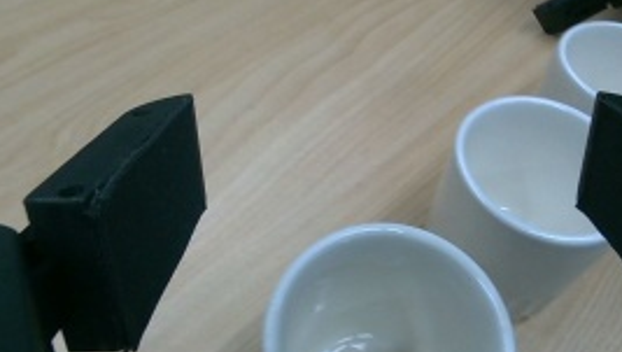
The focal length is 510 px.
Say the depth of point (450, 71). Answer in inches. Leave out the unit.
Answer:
11.5
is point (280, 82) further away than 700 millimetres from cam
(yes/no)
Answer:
No
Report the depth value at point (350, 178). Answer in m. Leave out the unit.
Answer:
0.244
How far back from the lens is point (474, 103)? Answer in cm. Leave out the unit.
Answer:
27.7
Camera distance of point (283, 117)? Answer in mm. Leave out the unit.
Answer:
267
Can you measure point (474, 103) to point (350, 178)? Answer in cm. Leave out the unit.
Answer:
9.1
